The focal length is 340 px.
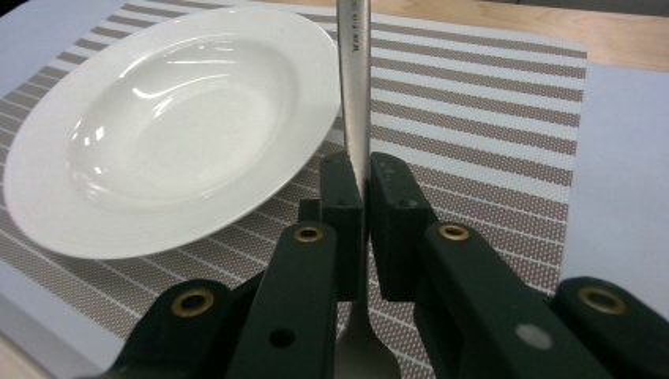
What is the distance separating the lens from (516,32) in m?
0.26

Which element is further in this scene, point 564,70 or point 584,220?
point 564,70

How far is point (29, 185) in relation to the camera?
19.6 cm

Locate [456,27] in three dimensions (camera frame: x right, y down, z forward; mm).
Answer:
(100, -132, 279)

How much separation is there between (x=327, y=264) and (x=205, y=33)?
264 millimetres

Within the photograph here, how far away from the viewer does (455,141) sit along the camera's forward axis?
21.2 cm

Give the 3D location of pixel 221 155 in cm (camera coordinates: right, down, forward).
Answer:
(-7.3, -2.2, 22.2)

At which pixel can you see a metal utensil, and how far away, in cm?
(354, 95), 10.2 cm

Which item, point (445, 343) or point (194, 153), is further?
point (194, 153)

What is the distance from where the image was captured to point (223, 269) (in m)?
0.18

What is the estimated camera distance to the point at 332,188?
0.282 feet

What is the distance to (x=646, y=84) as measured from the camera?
0.706 ft

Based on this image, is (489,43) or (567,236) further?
(489,43)

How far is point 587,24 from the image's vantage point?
0.936 ft

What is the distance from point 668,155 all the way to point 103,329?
12.37 inches

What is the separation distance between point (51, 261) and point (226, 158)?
0.12 meters

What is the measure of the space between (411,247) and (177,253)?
6.25 inches

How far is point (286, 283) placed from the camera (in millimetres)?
60
